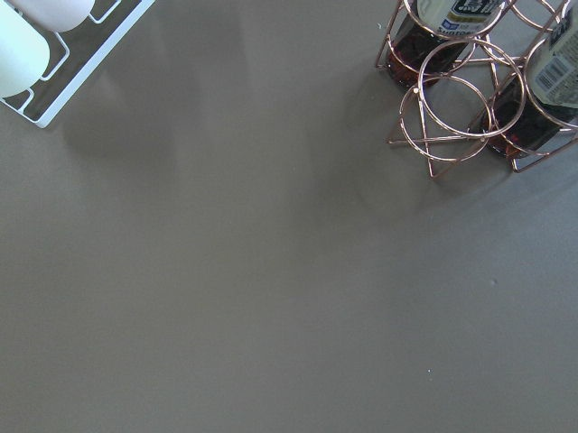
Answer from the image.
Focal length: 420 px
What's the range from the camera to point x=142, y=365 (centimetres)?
39.6 centimetres
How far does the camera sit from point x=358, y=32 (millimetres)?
470 millimetres
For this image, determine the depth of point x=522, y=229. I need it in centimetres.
42.6 centimetres
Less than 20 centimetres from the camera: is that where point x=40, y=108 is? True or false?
false
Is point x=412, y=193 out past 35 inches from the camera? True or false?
false
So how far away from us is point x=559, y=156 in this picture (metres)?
0.442 metres
